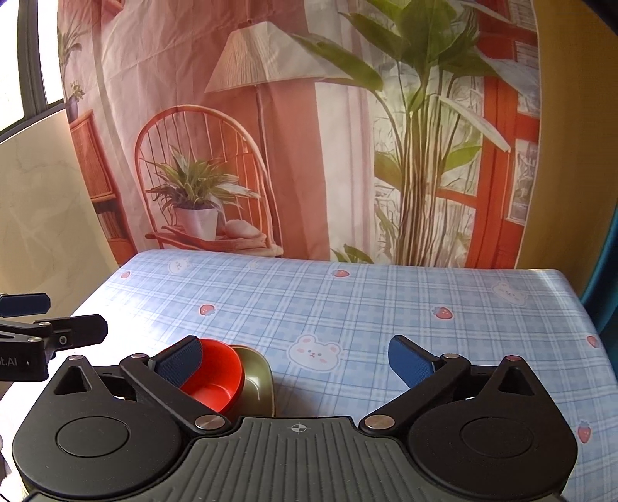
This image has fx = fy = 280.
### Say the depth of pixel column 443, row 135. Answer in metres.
Approx. 0.388 metres.

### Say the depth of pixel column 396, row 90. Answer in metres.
Approx. 0.378 metres.

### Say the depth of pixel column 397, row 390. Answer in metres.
Approx. 0.287 metres.

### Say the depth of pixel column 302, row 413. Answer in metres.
Approx. 0.283 metres.

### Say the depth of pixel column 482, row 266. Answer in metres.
Approx. 0.473 metres.

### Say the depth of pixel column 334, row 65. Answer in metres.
Approx. 0.385 metres.

